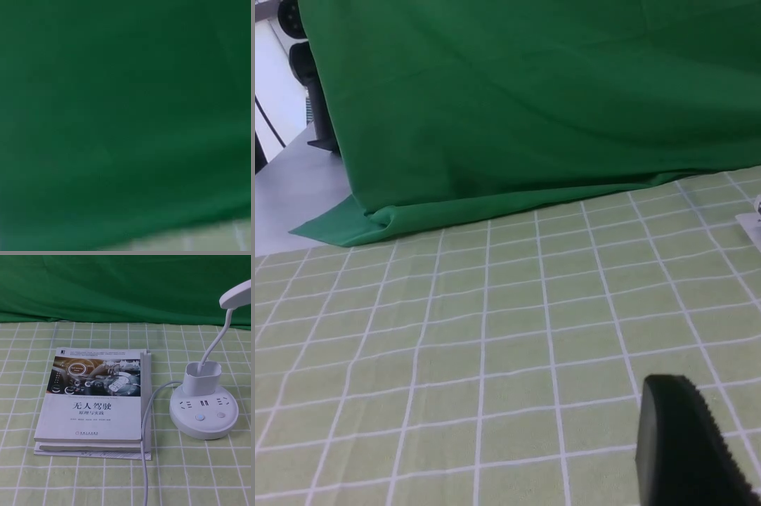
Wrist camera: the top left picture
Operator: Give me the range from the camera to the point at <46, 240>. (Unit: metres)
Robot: 0.712 metres.
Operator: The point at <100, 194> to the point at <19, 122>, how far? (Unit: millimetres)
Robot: 101 millimetres.
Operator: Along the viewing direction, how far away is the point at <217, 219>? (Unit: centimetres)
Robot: 68.6 centimetres.
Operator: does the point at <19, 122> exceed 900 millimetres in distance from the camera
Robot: No.
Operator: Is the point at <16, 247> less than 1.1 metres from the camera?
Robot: Yes.
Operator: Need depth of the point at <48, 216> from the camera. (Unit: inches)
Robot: 27.7 inches.
